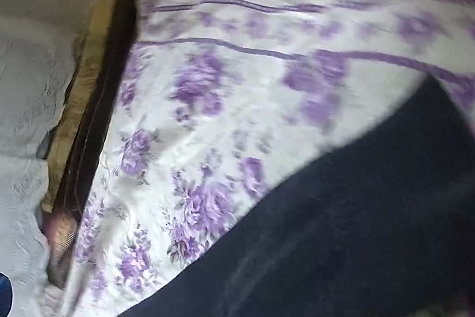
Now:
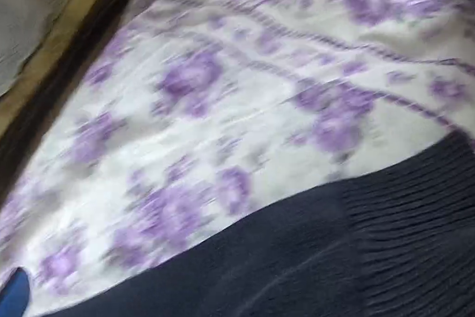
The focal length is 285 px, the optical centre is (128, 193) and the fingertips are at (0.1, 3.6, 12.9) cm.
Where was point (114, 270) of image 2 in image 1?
[176, 260]
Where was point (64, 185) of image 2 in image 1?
[123, 197]
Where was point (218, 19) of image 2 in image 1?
[208, 16]
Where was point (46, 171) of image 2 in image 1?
[106, 187]
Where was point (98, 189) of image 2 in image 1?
[150, 195]
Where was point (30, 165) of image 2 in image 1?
[93, 185]
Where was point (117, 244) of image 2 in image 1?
[177, 238]
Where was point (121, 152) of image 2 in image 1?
[161, 159]
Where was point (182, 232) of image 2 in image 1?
[220, 222]
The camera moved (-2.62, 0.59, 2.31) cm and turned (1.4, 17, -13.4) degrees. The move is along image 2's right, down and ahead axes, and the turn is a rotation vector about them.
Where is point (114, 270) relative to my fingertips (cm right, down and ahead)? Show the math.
Match in image 1: (176, 260)
Lens distortion: small
Without the rotation = (176, 260) rotated by (-1.4, -17, 13.4) degrees = (74, 267)
Disparity in x = 74 − 114 = -40 px
Pixels from centre = 74 − 128 = -54 px
Depth = (focal length × move right − pixels from centre × move ahead) ÷ disparity = (285 × (-2.62) − (-54) × 2.31) ÷ (-40) = (-746.7 − (-124.74)) ÷ (-40) = -621.96 ÷ (-40) = 15.5 cm
Right of the camera = (x − centre x) × depth ÷ focal length = (114 − 128) × 15.5 ÷ 285 = -0.8 cm
Down from the camera = (y − centre y) × depth ÷ focal length = (270 − 193) × 15.5 ÷ 285 = 4.2 cm
From the fingertips = (right, down, depth) − fingertips = (-0.8, 4.2, 15.5) − (0.1, 3.6, 12.9) = (-0.9, 0.6, 2.6) cm
Between the fingers? no
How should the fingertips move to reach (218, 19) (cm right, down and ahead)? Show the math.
Match in image 1: (208, 16)
Lens distortion: large, but it has little effect on this depth
Without the rotation = (208, 16) rotated by (-1.4, -17, 13.4) degrees = (157, 47)
Disparity in x = 157 − 218 = -61 px
Pixels from centre = 157 − 128 = 29 px
Depth = (focal length × move right − pixels from centre × move ahead) ÷ disparity = (285 × (-2.62) − 29 × 2.31) ÷ (-61) = (-746.7 − 66.99) ÷ (-61) = -813.69 ÷ (-61) = 13.3 cm
Right of the camera ≈ 5.1 cm
Down from the camera ≈ -9.8 cm
From the fingertips = (right, down, depth) − fingertips = (5.1, -9.8, 13.3) − (0.1, 3.6, 12.9) = (5.0, -13.4, 0.4) cm
Between the fingers? no
